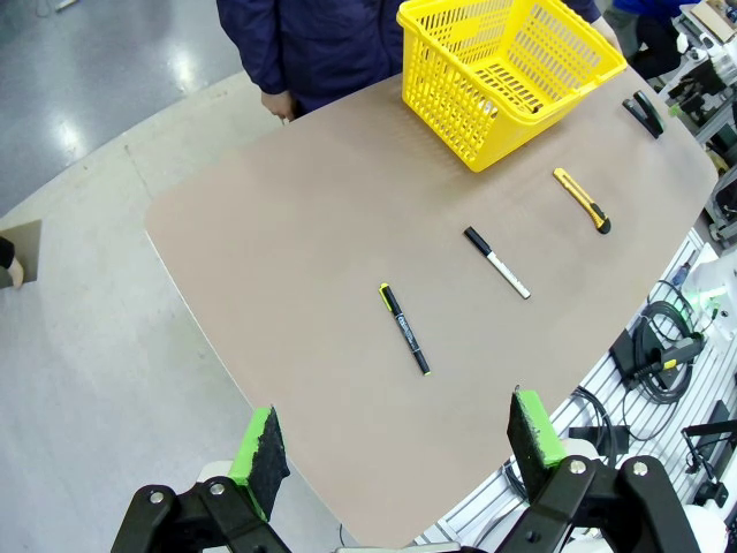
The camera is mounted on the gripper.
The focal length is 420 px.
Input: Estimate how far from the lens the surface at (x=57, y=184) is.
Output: 145.2 cm
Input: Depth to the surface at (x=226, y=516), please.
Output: 8.3 cm
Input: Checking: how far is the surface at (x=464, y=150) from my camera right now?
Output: 60.9 cm
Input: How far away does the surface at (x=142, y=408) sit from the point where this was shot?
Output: 124.3 cm
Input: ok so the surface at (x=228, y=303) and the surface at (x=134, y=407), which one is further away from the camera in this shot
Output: The surface at (x=134, y=407)
